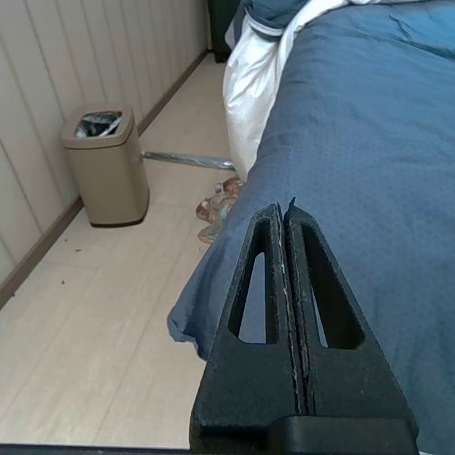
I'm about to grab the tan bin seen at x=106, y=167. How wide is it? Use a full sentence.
Edge to edge, the tan bin seen at x=106, y=167 spans 17.3 centimeters.

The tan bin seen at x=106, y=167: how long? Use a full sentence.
Physically, the tan bin seen at x=106, y=167 is about 30.7 centimeters in length.

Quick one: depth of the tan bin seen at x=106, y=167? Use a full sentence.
The depth of the tan bin seen at x=106, y=167 is 95.7 centimeters.

